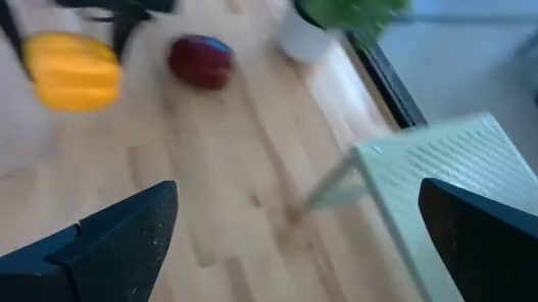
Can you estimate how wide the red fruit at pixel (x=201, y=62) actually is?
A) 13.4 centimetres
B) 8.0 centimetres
B) 8.0 centimetres
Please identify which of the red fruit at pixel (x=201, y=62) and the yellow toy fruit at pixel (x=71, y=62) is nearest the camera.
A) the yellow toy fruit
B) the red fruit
A) the yellow toy fruit
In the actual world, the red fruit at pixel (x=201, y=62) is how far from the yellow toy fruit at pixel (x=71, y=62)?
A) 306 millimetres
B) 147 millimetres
B) 147 millimetres
